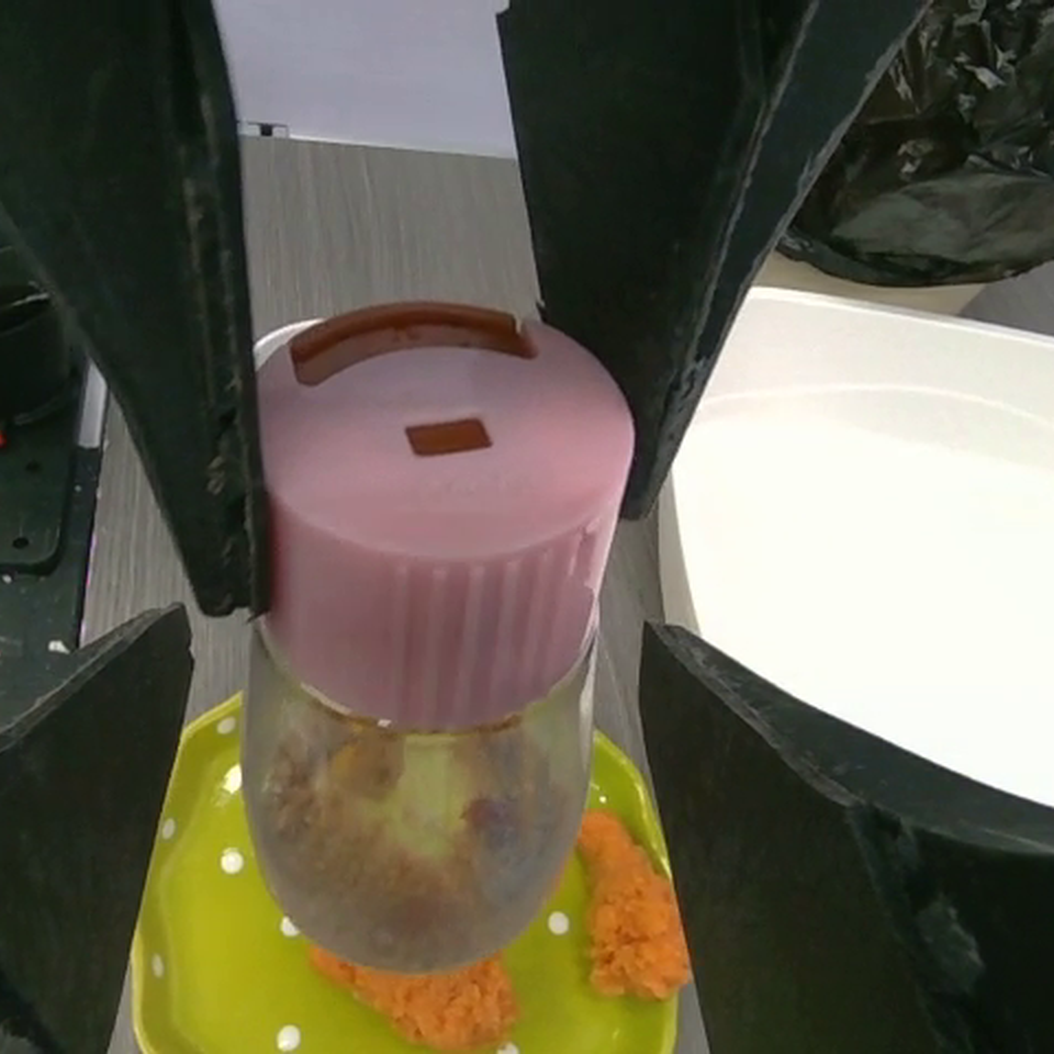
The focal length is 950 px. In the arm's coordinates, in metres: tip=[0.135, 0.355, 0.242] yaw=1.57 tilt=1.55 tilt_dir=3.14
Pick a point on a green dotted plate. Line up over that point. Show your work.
Green dotted plate: pixel (233, 998)
Spot straight below the gripper: (409, 637)
Gap right in the picture ~ -0.021 m
Gap up in the picture ~ -0.009 m
Picture right, in the arm's axes = (cos(yaw), sin(yaw)) = (cos(1.57), sin(1.57)) = (0.001, 1.000)
Picture up, in the arm's axes = (-sin(yaw), cos(yaw)) = (-1.000, 0.001)
Move = gap right * picture right + gap up * picture up = -0.021 * (0.001, 1.000) + (-0.009) * (-1.000, 0.001) = (0.009, -0.021) m
Goal = tip + move = (0.135, 0.355) + (0.009, -0.021) = (0.144, 0.334) m
Distance to move = sqrt(0.009**2 + (-0.021)**2) = 0.023 m
Lined up before the move (within 0.02 m)? 0.023 >= 0.02, so no
